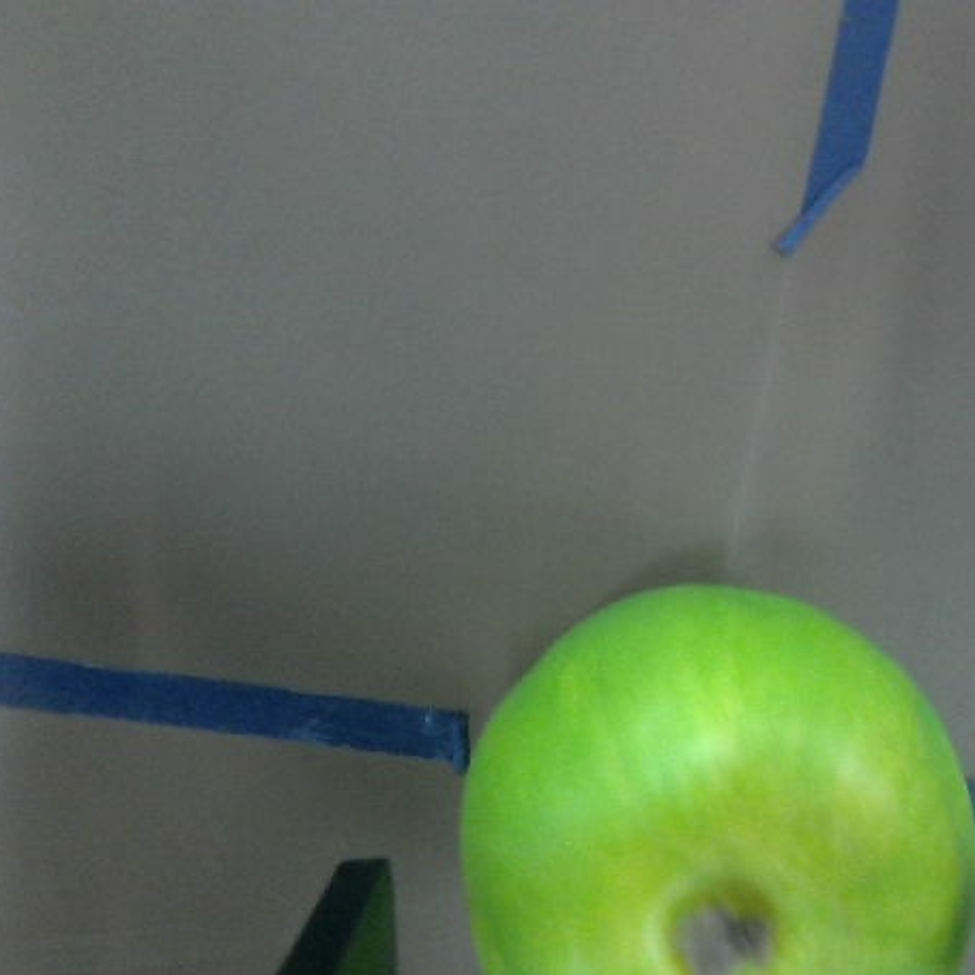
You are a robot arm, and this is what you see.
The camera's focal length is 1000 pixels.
Is the fingertip distance to the green apple shorter than 2 cm? Format: JSON
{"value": false}
